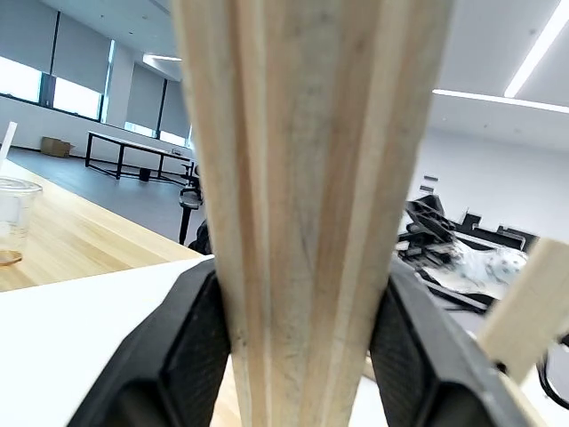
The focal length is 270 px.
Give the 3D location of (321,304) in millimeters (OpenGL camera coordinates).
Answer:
(7, -18, -71)

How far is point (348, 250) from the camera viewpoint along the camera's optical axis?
0.209 ft

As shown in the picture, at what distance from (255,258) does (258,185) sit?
0.018 meters

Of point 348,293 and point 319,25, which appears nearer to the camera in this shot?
point 319,25

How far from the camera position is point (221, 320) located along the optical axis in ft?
0.247

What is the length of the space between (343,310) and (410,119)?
4.8cm

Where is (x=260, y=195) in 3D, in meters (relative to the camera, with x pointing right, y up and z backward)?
(-0.007, 0.009, -0.061)

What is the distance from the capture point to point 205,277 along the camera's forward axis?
0.072 metres

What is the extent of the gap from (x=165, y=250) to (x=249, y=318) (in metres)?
0.571

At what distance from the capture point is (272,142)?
55mm

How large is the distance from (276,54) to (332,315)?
0.060 m

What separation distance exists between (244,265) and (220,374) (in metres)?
0.033

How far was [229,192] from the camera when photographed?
0.202 ft

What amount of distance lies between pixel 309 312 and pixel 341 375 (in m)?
0.028

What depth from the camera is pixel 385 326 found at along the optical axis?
0.227 feet

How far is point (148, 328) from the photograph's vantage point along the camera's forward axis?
0.059m

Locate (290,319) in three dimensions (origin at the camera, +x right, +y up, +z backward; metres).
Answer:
(-0.001, -0.023, -0.074)

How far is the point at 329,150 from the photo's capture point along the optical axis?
5.5 centimetres

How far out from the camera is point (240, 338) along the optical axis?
0.079 metres
